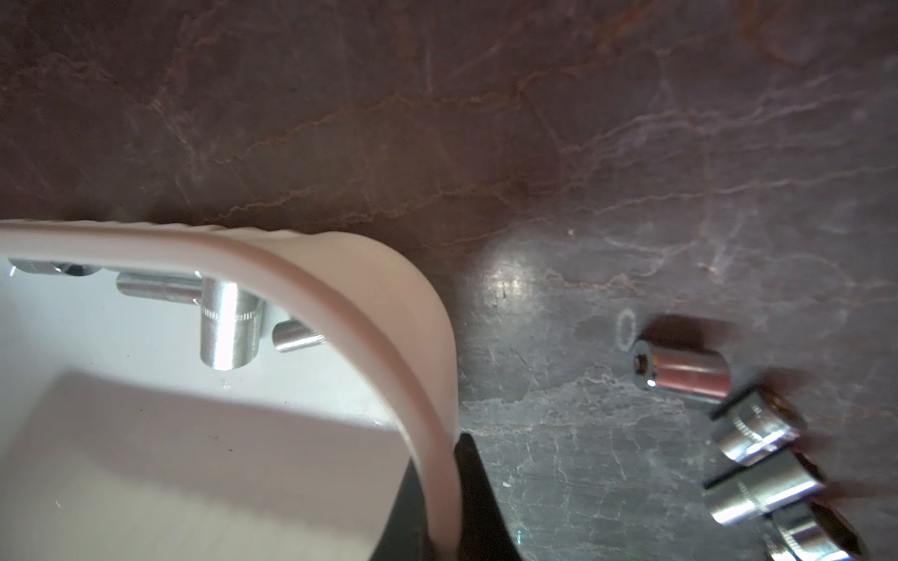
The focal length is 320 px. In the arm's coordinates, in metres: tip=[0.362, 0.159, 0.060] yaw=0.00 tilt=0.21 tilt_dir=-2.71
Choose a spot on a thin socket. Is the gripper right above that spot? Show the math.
Thin socket: pixel (687, 372)
Spot straight below the gripper: (467, 338)
Offset right in the picture ≈ 0.078 m
Offset up in the picture ≈ 0.010 m (measured parallel to the ground, though from here the point appears below the landing spot)
Picture right, in the arm's axes = (cos(yaw), sin(yaw)) = (cos(0.00), sin(0.00)) = (1.000, 0.000)
Picture up, in the arm's axes = (-sin(yaw), cos(yaw)) = (0.000, 1.000)
Move = offset right · picture right + offset up · picture up = 0.078 · (1.000, 0.000) + 0.010 · (0.000, 1.000) = (0.078, 0.010) m
Target = tip + move = (0.362, 0.159) + (0.078, 0.010) = (0.440, 0.169) m
Length of the move = √(0.078² + 0.010²) = 0.079 m
Lined up (within 0.02 m)? 0.079 ≥ 0.02, so no
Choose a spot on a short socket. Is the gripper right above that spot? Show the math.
Short socket: pixel (759, 423)
Spot straight below the gripper: (467, 338)
Offset right in the picture ≈ 0.112 m
Offset up in the picture ≈ -0.012 m
Picture right, in the arm's axes = (cos(yaw), sin(yaw)) = (cos(0.00), sin(0.00)) = (1.000, 0.000)
Picture up, in the arm's axes = (-sin(yaw), cos(yaw)) = (0.000, 1.000)
Move = offset right · picture right + offset up · picture up = 0.112 · (1.000, 0.000) + (-0.012) · (0.000, 1.000) = (0.112, -0.012) m
Target = tip + move = (0.362, 0.159) + (0.112, -0.012) = (0.474, 0.147) m
Length of the move = √(0.112² + (-0.012)²) = 0.113 m
Lined up (within 0.02 m)? 0.113 ≥ 0.02, so no
